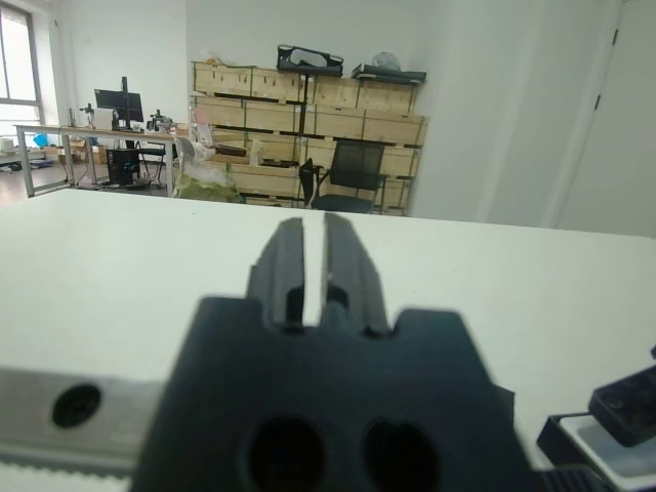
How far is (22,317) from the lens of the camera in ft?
0.770

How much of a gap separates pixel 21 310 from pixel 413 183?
250.2cm

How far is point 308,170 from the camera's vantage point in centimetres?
226.7

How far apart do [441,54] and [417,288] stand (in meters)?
2.362

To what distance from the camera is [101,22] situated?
301.9 centimetres

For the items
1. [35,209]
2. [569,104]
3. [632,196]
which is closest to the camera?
[35,209]

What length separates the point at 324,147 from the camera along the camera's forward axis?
2.380 m

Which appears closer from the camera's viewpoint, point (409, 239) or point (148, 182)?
point (409, 239)

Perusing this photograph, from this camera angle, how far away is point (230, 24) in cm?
236.8

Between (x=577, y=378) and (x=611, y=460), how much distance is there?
0.334 ft

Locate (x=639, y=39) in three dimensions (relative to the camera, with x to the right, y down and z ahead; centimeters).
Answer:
(199.0, -125.9, 168.3)

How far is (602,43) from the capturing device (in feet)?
6.253

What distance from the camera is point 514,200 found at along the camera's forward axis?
2.265 m

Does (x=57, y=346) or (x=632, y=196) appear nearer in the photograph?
(x=57, y=346)

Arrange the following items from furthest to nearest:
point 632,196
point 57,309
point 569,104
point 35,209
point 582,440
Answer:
point 569,104
point 632,196
point 35,209
point 57,309
point 582,440

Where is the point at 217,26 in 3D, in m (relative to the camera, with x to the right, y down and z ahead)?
(-0.727, -1.748, 2.374)

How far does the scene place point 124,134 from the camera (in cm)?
241.3

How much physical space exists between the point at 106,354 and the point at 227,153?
2414mm

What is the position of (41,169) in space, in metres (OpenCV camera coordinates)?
(-2.980, -0.865, 3.313)

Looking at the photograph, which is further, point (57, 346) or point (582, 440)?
point (57, 346)

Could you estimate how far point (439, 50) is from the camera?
2120mm

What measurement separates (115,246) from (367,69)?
235.5cm

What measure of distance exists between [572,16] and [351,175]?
1.754 meters
